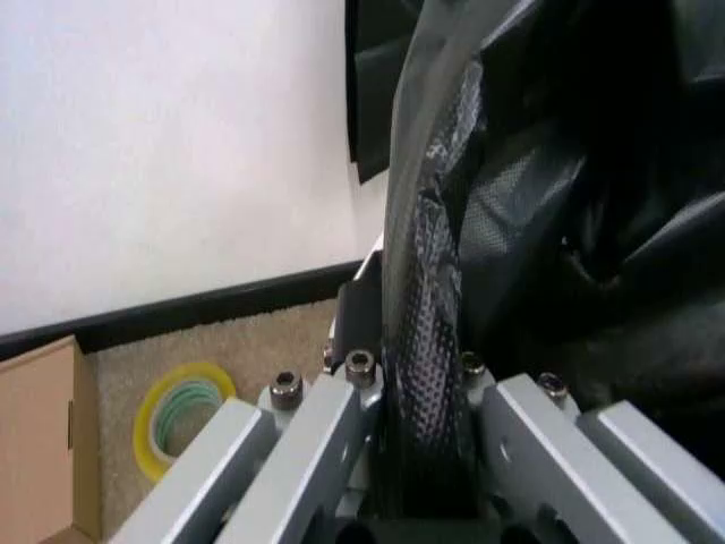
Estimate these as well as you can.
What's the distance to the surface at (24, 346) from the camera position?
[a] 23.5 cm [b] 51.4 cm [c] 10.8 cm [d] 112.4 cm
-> [b]
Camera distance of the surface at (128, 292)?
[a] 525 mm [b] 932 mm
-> [a]
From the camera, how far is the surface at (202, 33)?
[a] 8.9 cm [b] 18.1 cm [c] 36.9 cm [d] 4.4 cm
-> [c]
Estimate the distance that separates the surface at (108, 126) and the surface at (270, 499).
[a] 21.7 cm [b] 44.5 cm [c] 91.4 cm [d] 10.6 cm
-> [b]
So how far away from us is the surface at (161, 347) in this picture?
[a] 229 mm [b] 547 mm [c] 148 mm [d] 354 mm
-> [b]
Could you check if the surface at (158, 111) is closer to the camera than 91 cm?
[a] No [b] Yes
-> [b]
